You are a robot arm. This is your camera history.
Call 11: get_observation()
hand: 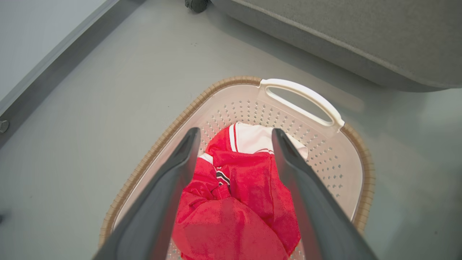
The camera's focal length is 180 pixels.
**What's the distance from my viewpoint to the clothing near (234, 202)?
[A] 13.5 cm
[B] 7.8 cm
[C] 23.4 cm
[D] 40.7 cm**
C

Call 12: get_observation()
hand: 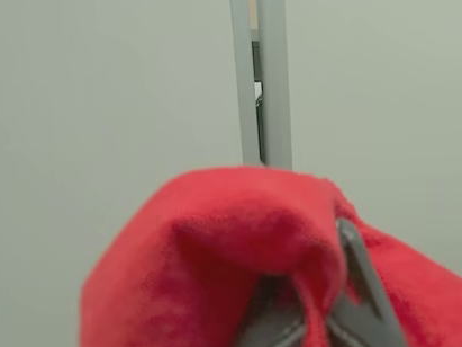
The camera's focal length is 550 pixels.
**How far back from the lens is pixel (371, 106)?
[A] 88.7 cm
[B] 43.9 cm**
A

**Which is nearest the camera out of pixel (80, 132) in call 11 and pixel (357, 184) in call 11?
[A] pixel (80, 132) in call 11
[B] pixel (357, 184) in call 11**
B

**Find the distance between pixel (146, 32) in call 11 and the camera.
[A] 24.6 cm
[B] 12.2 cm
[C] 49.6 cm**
C

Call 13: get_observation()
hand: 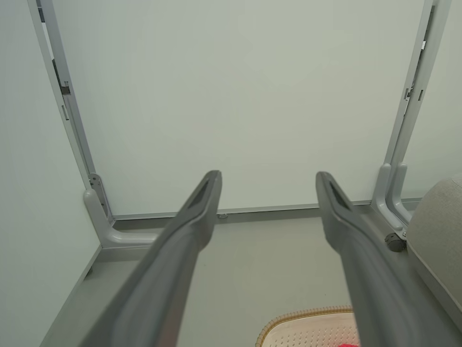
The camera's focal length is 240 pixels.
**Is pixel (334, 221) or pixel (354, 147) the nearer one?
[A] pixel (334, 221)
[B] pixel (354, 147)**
A

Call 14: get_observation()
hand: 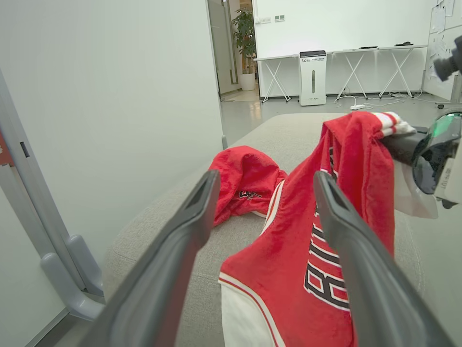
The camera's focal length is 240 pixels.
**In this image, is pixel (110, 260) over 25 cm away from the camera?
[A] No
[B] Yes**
B

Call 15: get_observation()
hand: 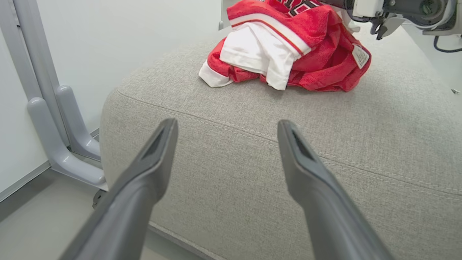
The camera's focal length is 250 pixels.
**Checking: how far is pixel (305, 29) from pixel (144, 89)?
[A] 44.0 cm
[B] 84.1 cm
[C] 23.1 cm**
C

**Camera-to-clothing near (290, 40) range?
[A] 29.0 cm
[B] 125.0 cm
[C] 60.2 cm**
A

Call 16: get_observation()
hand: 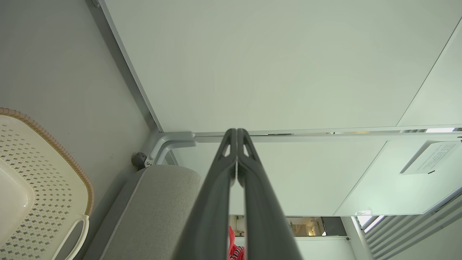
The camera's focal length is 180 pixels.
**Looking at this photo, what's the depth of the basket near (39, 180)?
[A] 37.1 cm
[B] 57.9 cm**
A

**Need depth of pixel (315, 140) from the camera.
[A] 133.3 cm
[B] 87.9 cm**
B

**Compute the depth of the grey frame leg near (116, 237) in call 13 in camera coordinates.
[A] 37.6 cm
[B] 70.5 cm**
B

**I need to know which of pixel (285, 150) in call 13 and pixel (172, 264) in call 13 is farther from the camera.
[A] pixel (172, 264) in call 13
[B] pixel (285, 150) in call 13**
B

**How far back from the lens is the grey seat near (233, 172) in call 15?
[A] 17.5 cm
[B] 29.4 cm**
B

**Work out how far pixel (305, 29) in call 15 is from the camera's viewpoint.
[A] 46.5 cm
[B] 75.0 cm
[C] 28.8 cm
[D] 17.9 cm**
C

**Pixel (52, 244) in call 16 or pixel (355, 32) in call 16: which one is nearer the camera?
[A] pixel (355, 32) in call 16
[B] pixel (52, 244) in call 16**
B

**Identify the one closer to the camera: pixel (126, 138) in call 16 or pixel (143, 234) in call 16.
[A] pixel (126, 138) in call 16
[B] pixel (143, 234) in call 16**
B

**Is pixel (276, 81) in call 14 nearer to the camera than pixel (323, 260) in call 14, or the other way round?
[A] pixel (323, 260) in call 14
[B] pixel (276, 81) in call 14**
A

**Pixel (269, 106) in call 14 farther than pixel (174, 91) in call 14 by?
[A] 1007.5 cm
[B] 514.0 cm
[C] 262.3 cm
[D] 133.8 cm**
C

